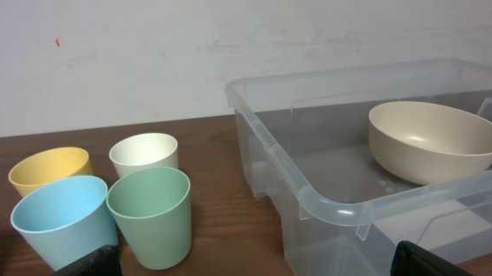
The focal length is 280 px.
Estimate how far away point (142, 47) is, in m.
0.522
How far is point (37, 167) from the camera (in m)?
0.324
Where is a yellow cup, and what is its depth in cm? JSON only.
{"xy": [59, 162], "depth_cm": 33.6}
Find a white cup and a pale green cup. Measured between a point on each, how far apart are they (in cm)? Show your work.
White cup: at (147, 151), depth ≈ 36.5 cm
Pale green cup: at (148, 197), depth ≈ 30.9 cm
Offset across the image ≈ 5.6 cm
Depth offset = 36.5 - 30.9 = 5.6 cm
Distance = √(offset across the image² + depth offset²) = √(5.6² + 5.6²) = 7.9 cm
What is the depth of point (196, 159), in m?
0.472
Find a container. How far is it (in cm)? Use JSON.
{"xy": [350, 210], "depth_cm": 16.3}
